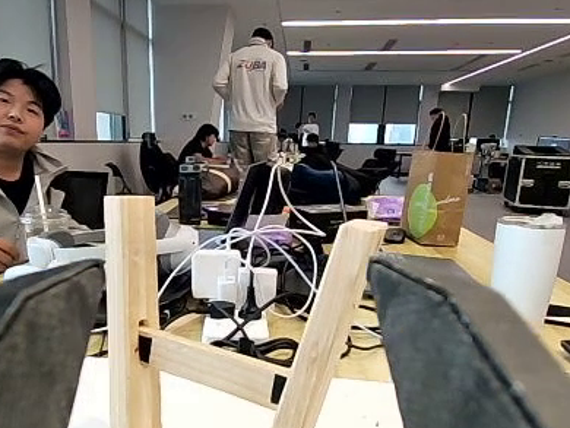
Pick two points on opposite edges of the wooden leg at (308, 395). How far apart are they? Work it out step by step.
Physical size ≈ 2.1 cm
Opposite edges: (285, 387), (322, 400)
Size in pixels = sqrt((322 - 285)^2 + (400 - 387)^2) = 39 px
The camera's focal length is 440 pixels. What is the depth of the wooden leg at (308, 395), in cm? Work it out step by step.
Distance = focal length * physical size / size in pixels = 440 * 2.1 / 39 = 23.7 cm
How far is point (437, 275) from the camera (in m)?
0.075
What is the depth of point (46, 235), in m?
0.802
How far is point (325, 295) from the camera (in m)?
0.229
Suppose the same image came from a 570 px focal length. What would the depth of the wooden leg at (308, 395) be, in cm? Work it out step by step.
Distance = focal length * physical size / size in pixels = 570 * 2.1 / 39 = 30.7 cm
